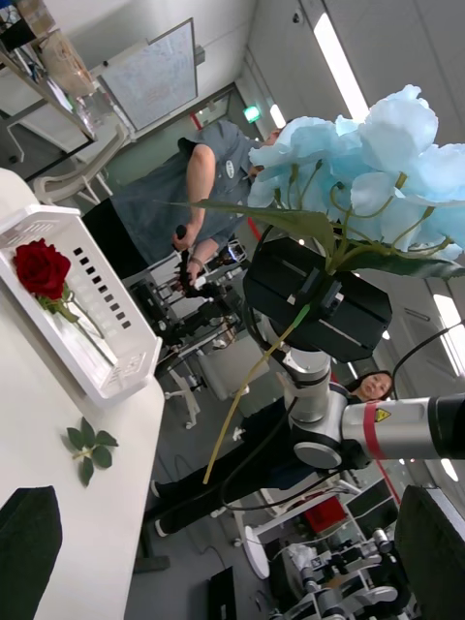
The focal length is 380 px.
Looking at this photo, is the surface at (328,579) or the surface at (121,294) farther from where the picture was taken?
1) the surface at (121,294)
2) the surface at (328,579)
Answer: 2
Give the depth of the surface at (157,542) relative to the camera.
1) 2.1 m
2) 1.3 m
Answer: 1
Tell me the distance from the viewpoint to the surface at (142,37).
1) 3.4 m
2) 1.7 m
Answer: 1
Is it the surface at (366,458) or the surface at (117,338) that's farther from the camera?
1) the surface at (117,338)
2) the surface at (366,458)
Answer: 1
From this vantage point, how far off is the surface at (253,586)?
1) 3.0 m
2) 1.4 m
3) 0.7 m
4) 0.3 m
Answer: 1
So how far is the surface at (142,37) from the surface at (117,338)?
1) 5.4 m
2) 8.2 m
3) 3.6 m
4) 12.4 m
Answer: 3
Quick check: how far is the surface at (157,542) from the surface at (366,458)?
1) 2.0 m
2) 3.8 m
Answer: 1
